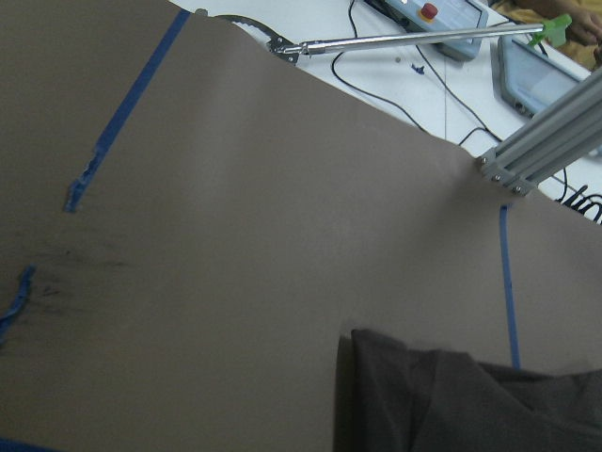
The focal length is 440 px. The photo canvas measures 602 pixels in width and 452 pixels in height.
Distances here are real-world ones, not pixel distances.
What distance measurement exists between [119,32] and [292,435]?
36.2 cm

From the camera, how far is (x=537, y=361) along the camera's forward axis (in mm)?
419

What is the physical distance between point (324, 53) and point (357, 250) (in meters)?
0.372

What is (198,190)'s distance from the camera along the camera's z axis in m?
0.350

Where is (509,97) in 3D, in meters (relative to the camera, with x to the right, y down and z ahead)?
(0.398, -0.251, 0.836)

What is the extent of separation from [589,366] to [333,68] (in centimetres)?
50.9

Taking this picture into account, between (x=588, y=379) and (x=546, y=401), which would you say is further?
(x=588, y=379)

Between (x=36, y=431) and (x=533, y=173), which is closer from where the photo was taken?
(x=36, y=431)

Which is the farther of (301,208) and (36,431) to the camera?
(301,208)

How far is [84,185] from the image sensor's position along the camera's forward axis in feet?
1.023

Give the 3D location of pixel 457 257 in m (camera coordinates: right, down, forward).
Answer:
(0.156, 0.029, 0.438)

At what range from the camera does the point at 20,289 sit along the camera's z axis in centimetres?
26.5

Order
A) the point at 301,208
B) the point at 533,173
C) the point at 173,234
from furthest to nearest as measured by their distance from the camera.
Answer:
the point at 533,173 > the point at 301,208 > the point at 173,234

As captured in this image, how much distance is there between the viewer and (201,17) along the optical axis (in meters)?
0.442

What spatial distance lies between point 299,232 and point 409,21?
0.602m

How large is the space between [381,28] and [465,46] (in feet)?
0.538

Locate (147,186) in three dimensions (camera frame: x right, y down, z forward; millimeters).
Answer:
(-117, -32, 332)

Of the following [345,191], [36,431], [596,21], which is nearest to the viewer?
[36,431]

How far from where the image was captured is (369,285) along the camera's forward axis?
37.6 centimetres

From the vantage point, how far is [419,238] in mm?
427

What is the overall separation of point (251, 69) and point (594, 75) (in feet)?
1.067

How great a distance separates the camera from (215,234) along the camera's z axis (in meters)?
0.338

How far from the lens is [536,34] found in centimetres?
93.1
